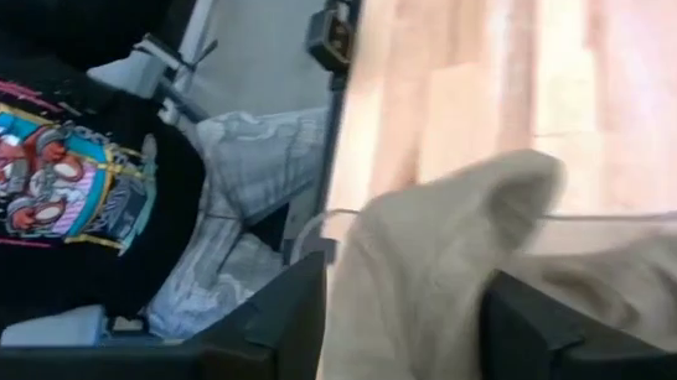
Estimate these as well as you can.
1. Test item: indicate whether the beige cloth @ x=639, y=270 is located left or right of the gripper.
Right
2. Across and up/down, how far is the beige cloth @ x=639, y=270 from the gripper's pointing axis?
Right: 162 millimeters and down: 66 millimeters
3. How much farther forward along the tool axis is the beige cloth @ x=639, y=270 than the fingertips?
107 millimeters
